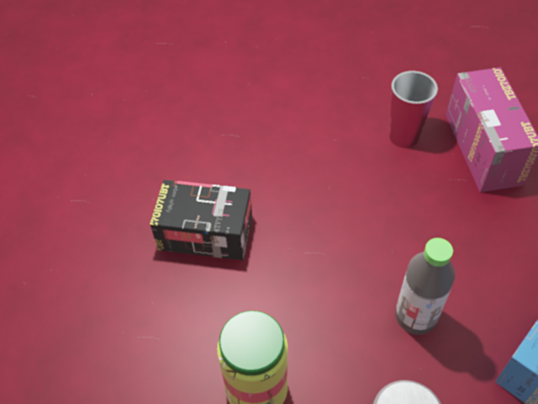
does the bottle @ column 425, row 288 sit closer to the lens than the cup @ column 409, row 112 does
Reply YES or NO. YES.
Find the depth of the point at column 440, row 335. Depth: 35.0 inches.
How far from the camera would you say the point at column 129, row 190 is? Its depth is about 40.9 inches.
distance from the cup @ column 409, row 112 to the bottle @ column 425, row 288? Roughly 12.3 inches.
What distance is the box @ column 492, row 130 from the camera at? Approximately 38.1 inches.
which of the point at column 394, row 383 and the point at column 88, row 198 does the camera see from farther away That would be the point at column 88, row 198.
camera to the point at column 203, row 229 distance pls That's 35.9 inches.
